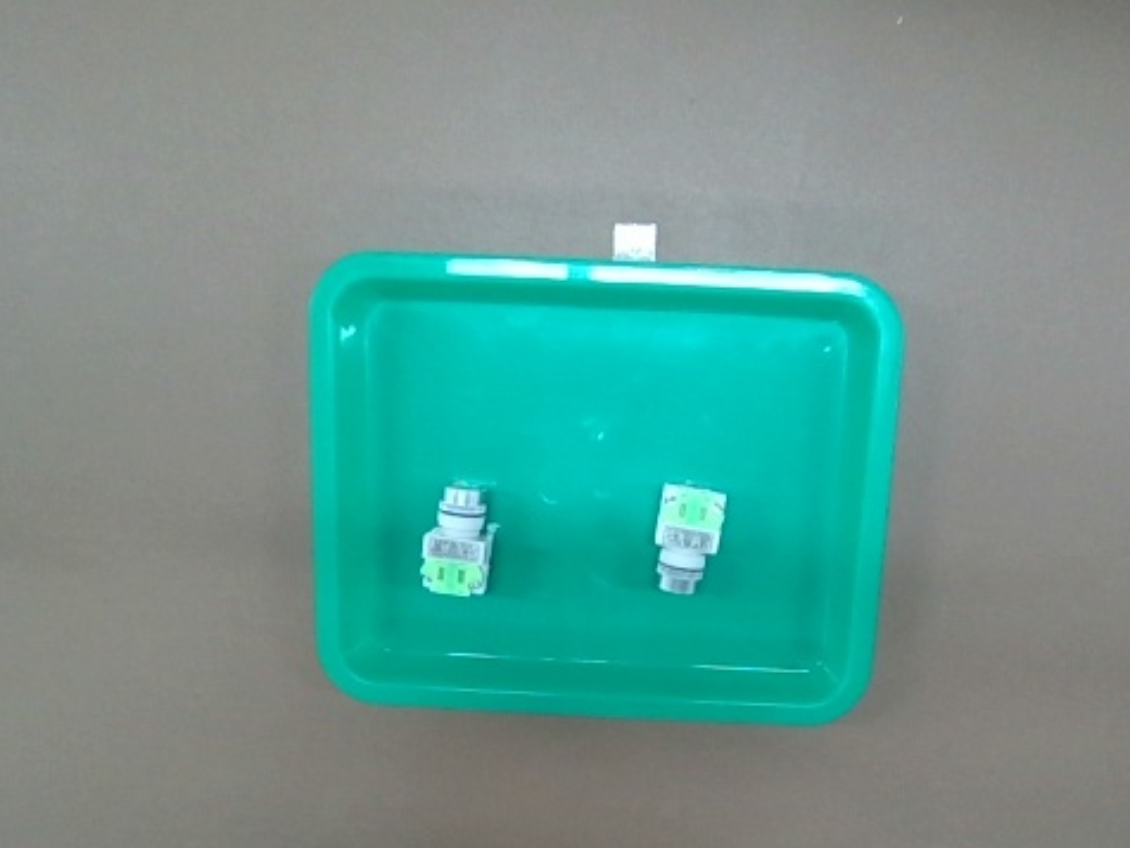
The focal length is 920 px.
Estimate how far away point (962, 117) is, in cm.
51.4
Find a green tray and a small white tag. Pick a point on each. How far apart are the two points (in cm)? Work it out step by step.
Green tray: at (542, 383), depth ≈ 54.8 cm
Small white tag: at (632, 236), depth ≈ 53.0 cm
Offset across the image ≈ 9.8 cm
Depth offset = 54.8 - 53.0 = 1.8 cm
Total distance = √(offset across the image² + depth offset²) = √(9.8² + 1.8²) = 10.0 cm
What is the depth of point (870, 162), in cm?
52.0
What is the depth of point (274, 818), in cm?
60.9
